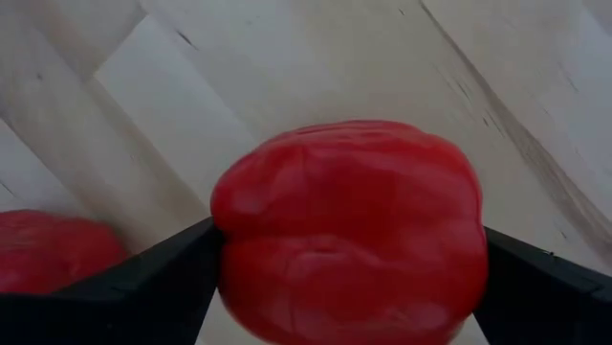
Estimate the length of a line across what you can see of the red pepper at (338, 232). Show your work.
True size ≈ 6.9 cm
Opposite edges: (223, 232), (484, 232)
Apparent size = 484 - 223 = 261 px
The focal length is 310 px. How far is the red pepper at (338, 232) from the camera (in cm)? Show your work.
Distance from the camera = focal length × true size / apparent size = 310 × 6.9 / 261 = 8.2 cm
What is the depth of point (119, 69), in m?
0.131
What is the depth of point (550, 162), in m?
0.125
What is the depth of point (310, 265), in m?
0.077
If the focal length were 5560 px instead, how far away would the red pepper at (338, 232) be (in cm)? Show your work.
Distance from the camera = focal length × true size / apparent size = 5560 × 6.9 / 261 = 147.0 cm
